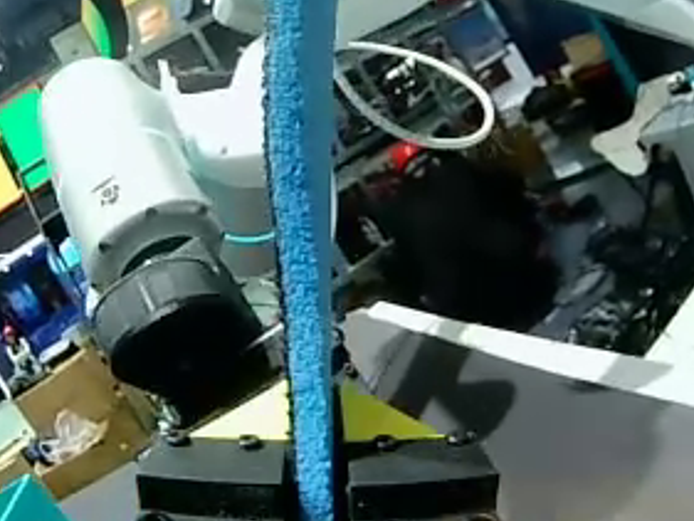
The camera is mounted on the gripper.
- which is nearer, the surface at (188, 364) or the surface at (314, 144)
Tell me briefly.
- Going with the surface at (314, 144).
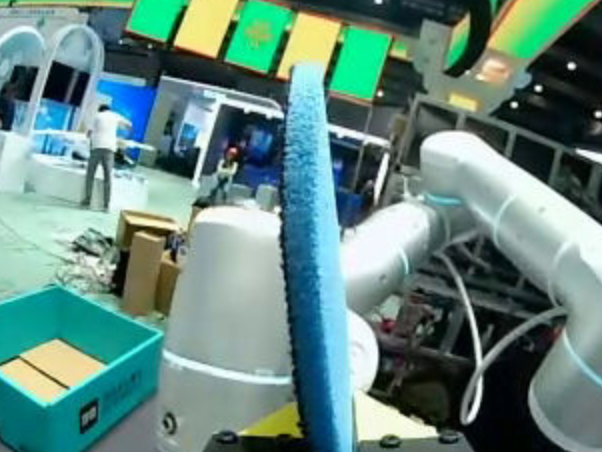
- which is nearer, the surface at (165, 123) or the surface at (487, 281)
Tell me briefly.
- Going with the surface at (487, 281).
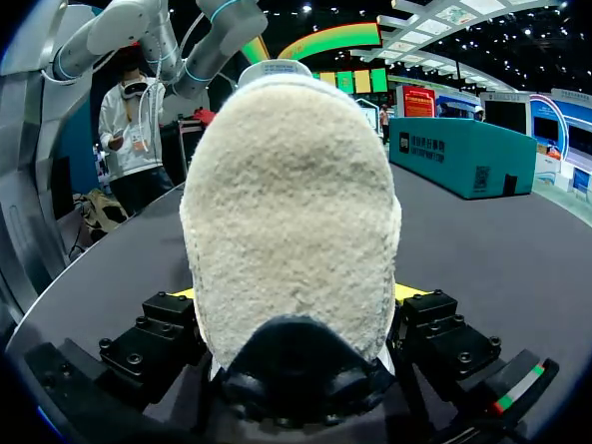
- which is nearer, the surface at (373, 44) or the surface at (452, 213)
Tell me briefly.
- Going with the surface at (452, 213).
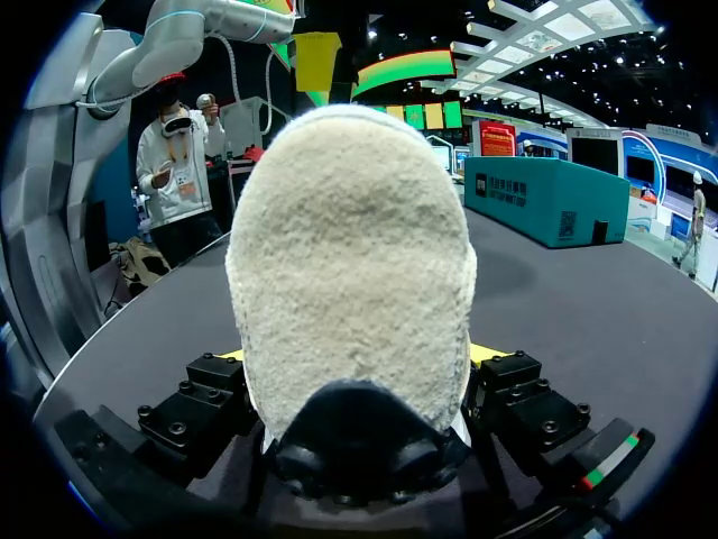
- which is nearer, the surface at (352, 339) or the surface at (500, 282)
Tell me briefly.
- Going with the surface at (352, 339).
